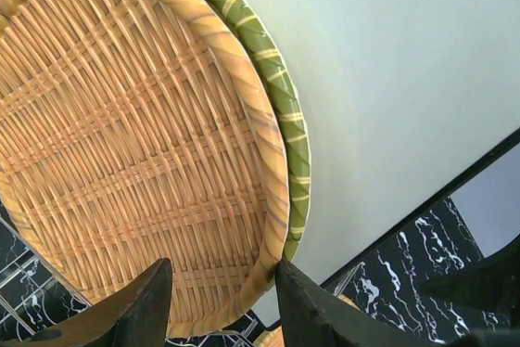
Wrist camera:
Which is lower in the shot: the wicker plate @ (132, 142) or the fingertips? The fingertips.
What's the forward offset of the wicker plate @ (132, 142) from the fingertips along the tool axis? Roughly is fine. 0.06 meters.
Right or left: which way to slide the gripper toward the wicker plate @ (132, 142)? Left.
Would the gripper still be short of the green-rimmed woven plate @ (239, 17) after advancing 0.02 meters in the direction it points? Yes.
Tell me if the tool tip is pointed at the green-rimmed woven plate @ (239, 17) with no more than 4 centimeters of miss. No.
